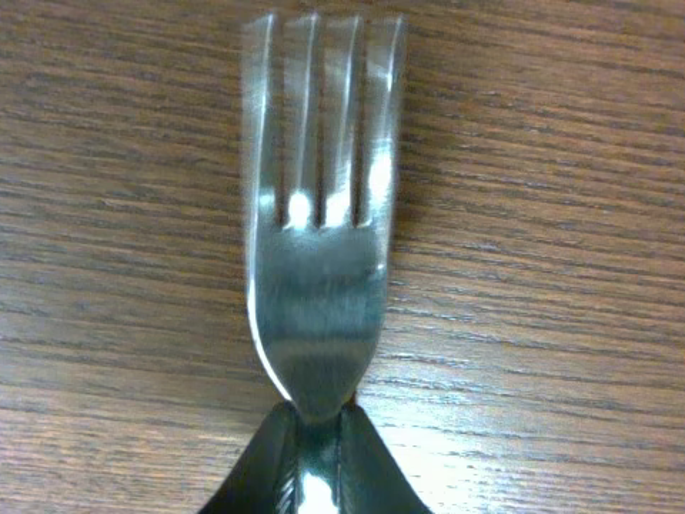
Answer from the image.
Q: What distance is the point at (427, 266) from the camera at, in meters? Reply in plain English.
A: In this image, the depth of the point at (427, 266) is roughly 0.091 m.
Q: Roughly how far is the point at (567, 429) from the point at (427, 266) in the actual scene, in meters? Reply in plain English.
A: Taking depth into account, the point at (567, 429) and the point at (427, 266) are 0.050 m apart.
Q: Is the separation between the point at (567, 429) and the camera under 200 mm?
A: yes
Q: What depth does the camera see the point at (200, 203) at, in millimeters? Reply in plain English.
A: Seen from the camera, the point at (200, 203) lies at a depth of 84 mm.
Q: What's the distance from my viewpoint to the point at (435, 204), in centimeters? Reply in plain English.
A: The distance from the camera to the point at (435, 204) is 8.9 cm.
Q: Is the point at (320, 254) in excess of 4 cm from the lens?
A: yes
